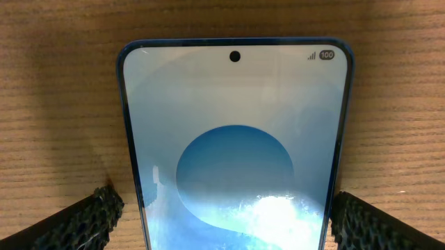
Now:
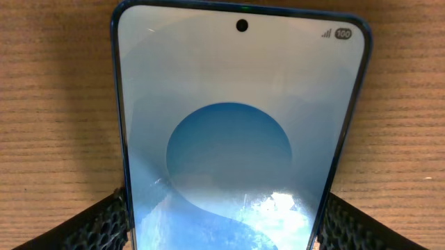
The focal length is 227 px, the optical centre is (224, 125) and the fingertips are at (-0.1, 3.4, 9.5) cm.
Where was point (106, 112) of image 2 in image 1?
[92, 128]
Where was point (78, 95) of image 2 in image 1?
[62, 117]
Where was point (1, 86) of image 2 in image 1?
out of view
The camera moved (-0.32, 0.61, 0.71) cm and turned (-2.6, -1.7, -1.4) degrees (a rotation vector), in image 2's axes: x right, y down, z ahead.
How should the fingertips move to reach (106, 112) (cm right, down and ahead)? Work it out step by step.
Match in image 1: (92, 128)
Lens distortion: small
Without the rotation = (92, 128) rotated by (2.6, 1.7, 1.4) degrees = (101, 115)
Parallax in x = 101 - 106 = -5 px, too small to triangulate
Estimated depth ≈ 8.2 cm
Right of the camera = (x - centre x) × depth / focal length = (106 - 224) × 8.2 / 227 = -4.3 cm
Down from the camera = (y - centre y) × depth / focal length = (112 - 125) × 8.2 / 227 = -0.5 cm
Offset = (right, down, depth) - fingertips = (-4.3, -0.5, 8.2) - (-0.1, 3.4, 9.5) = (-4.2, -3.9, -1.3) cm
Would closing now pinch that exact spot? no
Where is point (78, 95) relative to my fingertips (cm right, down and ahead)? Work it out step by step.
Match in image 1: (62, 117)
Lens distortion: small
Without the rotation = (62, 117) rotated by (2.6, 1.7, 1.4) degrees = (72, 103)
Parallax in y = 103 - 95 = 8 px, too small to triangulate
Estimated depth ≈ 8.0 cm
Right of the camera = (x - centre x) × depth / focal length = (78 - 224) × 8.0 / 227 = -5.1 cm
Down from the camera = (y - centre y) × depth / focal length = (95 - 125) × 8.0 / 227 = -1.1 cm
Offset = (right, down, depth) - fingertips = (-5.1, -1.1, 8.0) - (-0.1, 3.4, 9.5) = (-5.0, -4.5, -1.5) cm
Would closing now pinch that exact spot? no
